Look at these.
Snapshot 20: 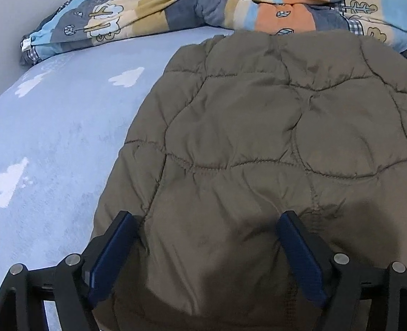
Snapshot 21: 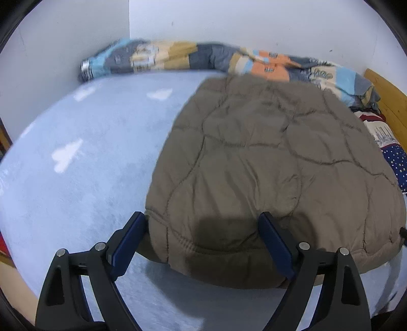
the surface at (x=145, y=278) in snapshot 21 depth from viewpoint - 5.0 inches
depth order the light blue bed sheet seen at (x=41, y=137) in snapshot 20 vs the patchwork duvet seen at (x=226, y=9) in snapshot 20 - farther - the patchwork duvet
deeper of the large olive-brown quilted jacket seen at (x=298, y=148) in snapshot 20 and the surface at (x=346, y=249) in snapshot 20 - the large olive-brown quilted jacket seen at (x=298, y=148) in snapshot 20
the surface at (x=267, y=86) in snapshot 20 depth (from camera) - 6.3 inches
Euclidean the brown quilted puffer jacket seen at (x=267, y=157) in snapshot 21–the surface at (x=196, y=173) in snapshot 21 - 2.6 inches
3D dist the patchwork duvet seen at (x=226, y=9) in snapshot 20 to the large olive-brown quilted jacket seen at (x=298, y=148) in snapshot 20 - 22.3 inches
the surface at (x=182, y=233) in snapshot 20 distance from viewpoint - 4.4 inches
